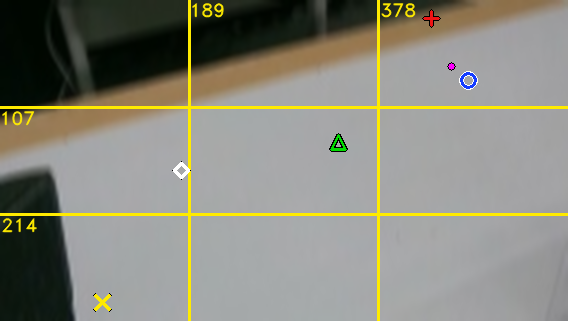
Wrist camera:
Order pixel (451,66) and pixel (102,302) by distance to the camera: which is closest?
Pixel (102,302) is nearer the lens.

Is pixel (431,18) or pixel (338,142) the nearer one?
Pixel (338,142) is in front.

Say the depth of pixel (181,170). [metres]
About 0.387 metres.

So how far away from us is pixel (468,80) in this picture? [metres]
That's 0.470 metres.

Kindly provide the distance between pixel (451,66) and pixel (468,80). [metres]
Best guess: 0.029 metres.

